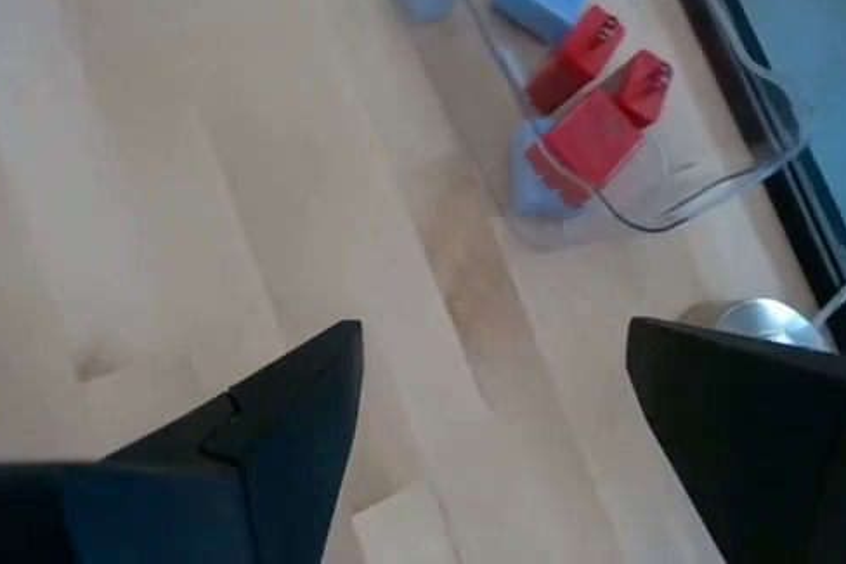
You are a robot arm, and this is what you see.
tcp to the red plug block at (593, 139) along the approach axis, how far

about 0.23 metres

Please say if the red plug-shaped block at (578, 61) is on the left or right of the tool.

right

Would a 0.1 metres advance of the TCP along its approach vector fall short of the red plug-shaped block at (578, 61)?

yes

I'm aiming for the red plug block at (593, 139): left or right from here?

right

